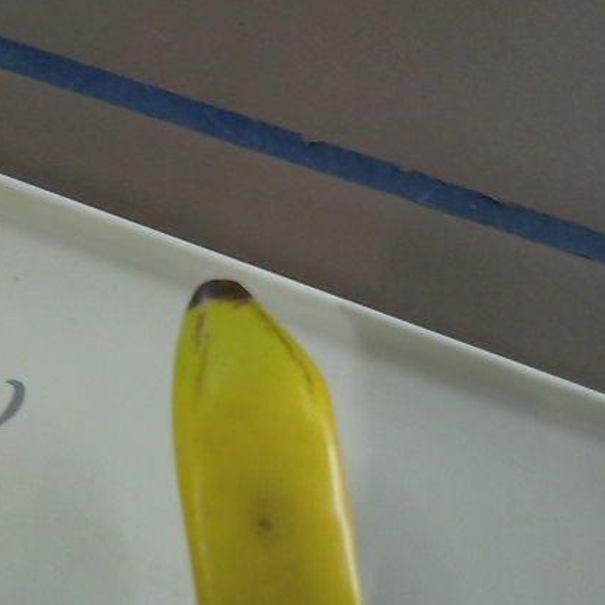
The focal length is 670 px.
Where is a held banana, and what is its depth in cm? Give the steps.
Location: (264, 481)
Opposite edges: (179, 475), (339, 453)
Span in the image = √((339 − 179)² + (475 − 453)²) = 162 px
Physical span ≈ 3.4 cm
Depth = focal length × physical span ÷ span in the image = 670 × 3.4 ÷ 162 = 14.1 cm
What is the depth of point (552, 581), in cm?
20.4
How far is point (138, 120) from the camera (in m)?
0.213
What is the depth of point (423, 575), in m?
0.202
